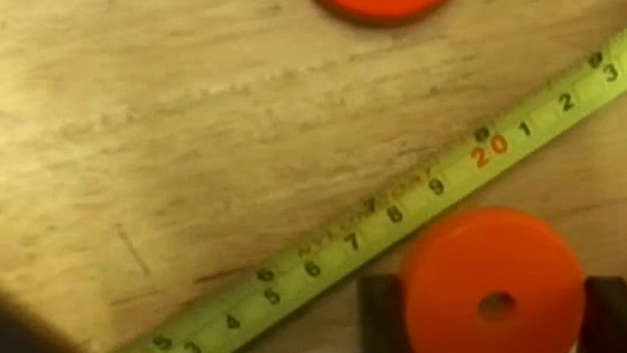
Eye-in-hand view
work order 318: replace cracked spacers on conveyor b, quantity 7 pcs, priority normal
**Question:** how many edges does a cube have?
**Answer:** a cube has twelve edges.

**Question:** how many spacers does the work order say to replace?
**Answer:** the work order says to replace 7 pcs.

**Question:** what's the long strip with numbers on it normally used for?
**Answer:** measuring lengths

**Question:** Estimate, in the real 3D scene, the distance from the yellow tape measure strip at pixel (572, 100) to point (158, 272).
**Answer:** about 90 mm

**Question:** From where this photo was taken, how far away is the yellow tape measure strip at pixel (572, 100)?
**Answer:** about 166 mm

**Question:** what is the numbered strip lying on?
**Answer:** a wooden surface

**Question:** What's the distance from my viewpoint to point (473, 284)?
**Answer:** about 162 mm

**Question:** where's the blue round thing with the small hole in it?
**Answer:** it's orange, not blue

